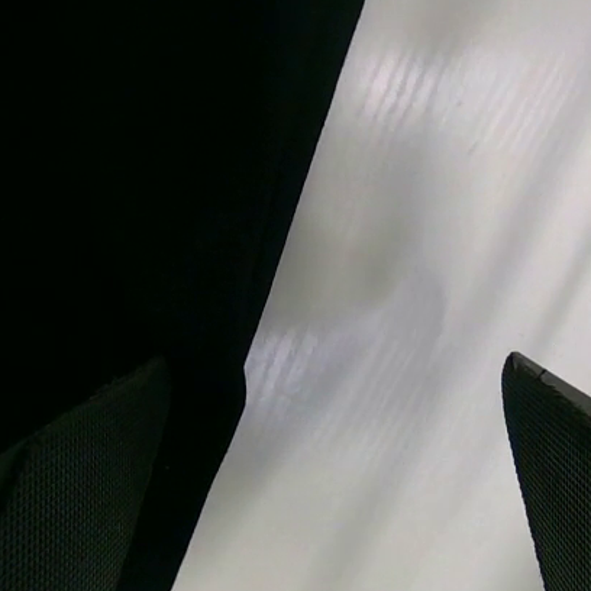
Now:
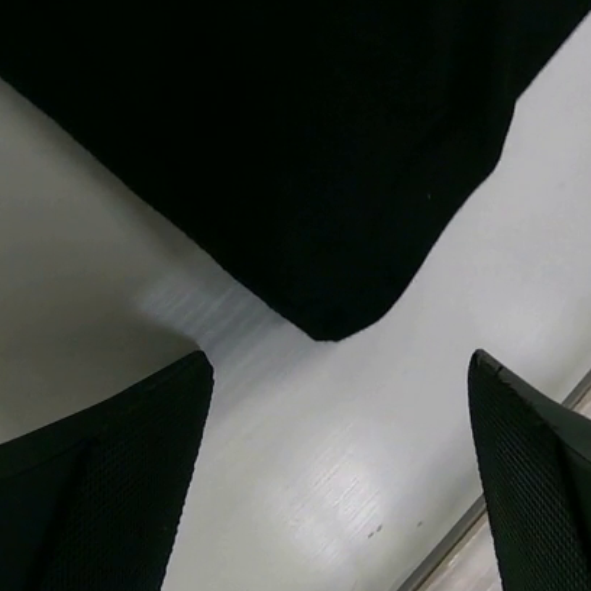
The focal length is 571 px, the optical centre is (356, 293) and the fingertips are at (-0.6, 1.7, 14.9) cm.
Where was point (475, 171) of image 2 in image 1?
[225, 415]
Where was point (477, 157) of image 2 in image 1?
[218, 404]
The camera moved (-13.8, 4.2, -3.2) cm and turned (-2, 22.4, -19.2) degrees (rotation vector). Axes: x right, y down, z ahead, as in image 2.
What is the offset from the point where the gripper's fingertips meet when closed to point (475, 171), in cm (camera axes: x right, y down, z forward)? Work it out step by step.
Match in image 1: (225, 415)
Lens distortion: small
With the camera's turn undone = (225, 415) rotated by (2, -22.4, 19.2) degrees = (-82, 315)
Shift in x = -82 - 475 = -557 px
Pixels from centre = -82 - 356 = -438 px
Depth = (focal length * move right - pixels from centre * move ahead) / shift = (571 * (-13.8) - (-438) * (-3.2)) / (-557) = (-7879.8 - 1401.6) / (-557) = -9281.4 / (-557) = 16.7 cm
Right of the camera = (x - centre x) * depth / focal length = (475 - 356) * 16.7 / 571 = 3.5 cm
Down from the camera = (y - centre y) * depth / focal length = (171 - 293) * 16.7 / 571 = -3.6 cm
From the fingertips = (right, down, depth) - fingertips = (3.5, -3.6, 16.7) - (-0.6, 1.7, 14.9) = (4.1, -5.3, 1.8) cm
Would the fingertips close on that exact spot? no
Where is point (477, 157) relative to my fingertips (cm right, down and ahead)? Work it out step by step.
Match in image 1: (218, 404)
Lens distortion: small
With the camera's turn undone = (218, 404) rotated by (2, -22.4, 19.2) degrees = (-87, 300)
Shift in x = -87 - 477 = -564 px
Pixels from centre = -87 - 356 = -443 px
Depth = (focal length * move right - pixels from centre * move ahead) / shift = (571 * (-13.8) - (-443) * (-3.2)) / (-564) = (-7879.8 - 1417.6) / (-564) = -9297.4 / (-564) = 16.5 cm
Right of the camera = (x - centre x) * depth / focal length = (477 - 356) * 16.5 / 571 = 3.5 cm
Down from the camera = (y - centre y) * depth / focal length = (157 - 293) * 16.5 / 571 = -3.9 cm
From the fingertips = (right, down, depth) - fingertips = (3.5, -3.9, 16.5) - (-0.6, 1.7, 14.9) = (4.1, -5.6, 1.6) cm
Would the fingertips close on that exact spot? no
